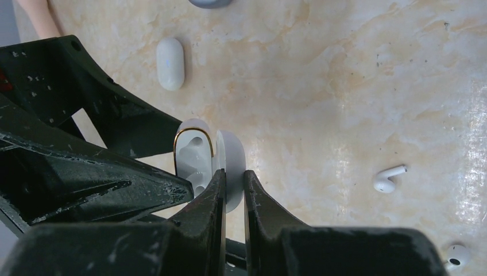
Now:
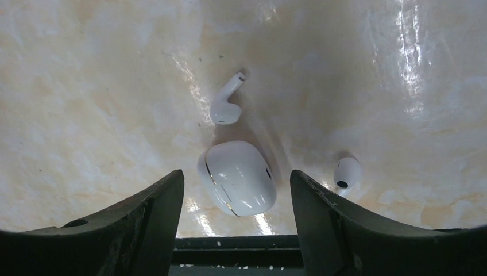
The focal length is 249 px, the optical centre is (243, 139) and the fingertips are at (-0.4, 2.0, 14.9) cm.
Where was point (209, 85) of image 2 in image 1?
[377, 165]
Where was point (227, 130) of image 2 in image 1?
[376, 194]
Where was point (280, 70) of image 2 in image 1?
[433, 174]
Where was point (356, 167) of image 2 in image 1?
[468, 254]
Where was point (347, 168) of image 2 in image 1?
[461, 252]
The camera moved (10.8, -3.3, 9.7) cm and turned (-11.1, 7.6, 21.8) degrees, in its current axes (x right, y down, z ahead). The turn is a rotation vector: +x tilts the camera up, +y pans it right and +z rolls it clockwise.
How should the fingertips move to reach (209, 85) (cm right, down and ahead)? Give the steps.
Match in image 1: (377, 165)
Lens distortion: small
Corrected for the turn = (377, 165) rotated by (11.1, -7.6, -21.8) degrees = (331, 74)
Parallax in x = 331 - 209 = 122 px
Pixels from centre = 331 - 243 = 88 px
Depth = (focal length · move right - pixels from centre · move ahead) / parallax = (249 · 10.8 - 88 · 9.7) / 122 = (2689.2 - 853.6) / 122 = 1835.6 / 122 = 15.0 cm
Right of the camera = (x - centre x) · depth / focal length = (209 - 243) · 15.0 / 249 = -2.0 cm
Down from the camera = (y - centre y) · depth / focal length = (85 - 139) · 15.0 / 249 = -3.3 cm
From the fingertips = (right, down, depth) - fingertips = (-2.0, -3.3, 15.0) - (-0.4, 2.0, 14.9) = (-1.6, -5.3, 0.1) cm
Would closing now pinch that exact spot? no
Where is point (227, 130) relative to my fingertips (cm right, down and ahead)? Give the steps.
Match in image 1: (376, 194)
Lens distortion: small
Corrected for the turn = (376, 194) rotated by (11.1, -7.6, -21.8) degrees = (337, 101)
Parallax in x = 337 - 227 = 110 px
Pixels from centre = 337 - 243 = 94 px
Depth = (focal length · move right - pixels from centre · move ahead) / parallax = (249 · 10.8 - 94 · 9.7) / 110 = (2689.2 - 911.8) / 110 = 1777.4 / 110 = 16.2 cm
Right of the camera = (x - centre x) · depth / focal length = (227 - 243) · 16.2 / 249 = -1.0 cm
Down from the camera = (y - centre y) · depth / focal length = (130 - 139) · 16.2 / 249 = -0.6 cm
From the fingertips = (right, down, depth) - fingertips = (-1.0, -0.6, 16.2) - (-0.4, 2.0, 14.9) = (-0.6, -2.6, 1.3) cm
Would closing now pinch that exact spot? no
